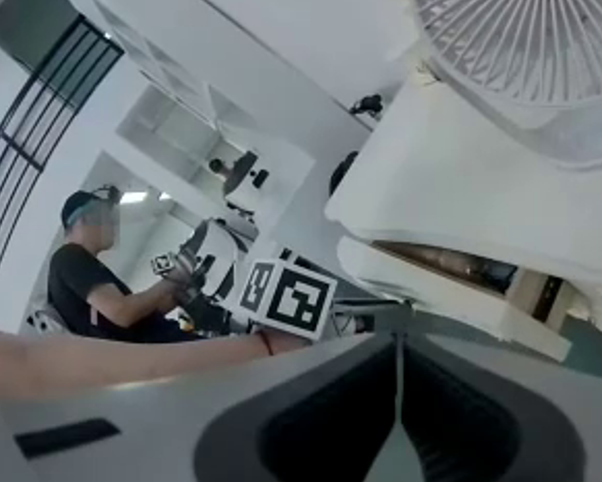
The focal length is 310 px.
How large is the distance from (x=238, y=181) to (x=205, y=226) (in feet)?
1.594

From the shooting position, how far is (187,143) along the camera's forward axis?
3666mm

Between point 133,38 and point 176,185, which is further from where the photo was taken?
point 176,185

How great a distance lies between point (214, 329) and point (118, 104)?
2.555 m

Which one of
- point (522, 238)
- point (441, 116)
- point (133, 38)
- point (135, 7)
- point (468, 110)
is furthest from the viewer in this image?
point (133, 38)

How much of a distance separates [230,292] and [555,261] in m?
2.848

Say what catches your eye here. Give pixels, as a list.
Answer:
- open drawer (472, 278)

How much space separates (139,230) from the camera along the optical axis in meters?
4.414

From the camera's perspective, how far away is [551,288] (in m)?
0.224

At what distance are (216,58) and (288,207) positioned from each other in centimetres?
62.8

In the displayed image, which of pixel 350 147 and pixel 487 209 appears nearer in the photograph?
pixel 487 209

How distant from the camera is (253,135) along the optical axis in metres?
1.748

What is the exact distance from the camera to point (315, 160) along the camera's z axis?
121.5cm

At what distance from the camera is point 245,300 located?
1.147ft

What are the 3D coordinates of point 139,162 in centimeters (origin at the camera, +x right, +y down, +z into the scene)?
(-182.4, -80.1, 346.6)

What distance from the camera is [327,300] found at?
32.8 centimetres

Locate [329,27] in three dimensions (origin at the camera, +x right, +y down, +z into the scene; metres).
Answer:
(0.046, -0.556, 0.718)

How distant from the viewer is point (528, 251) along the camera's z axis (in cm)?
16.9
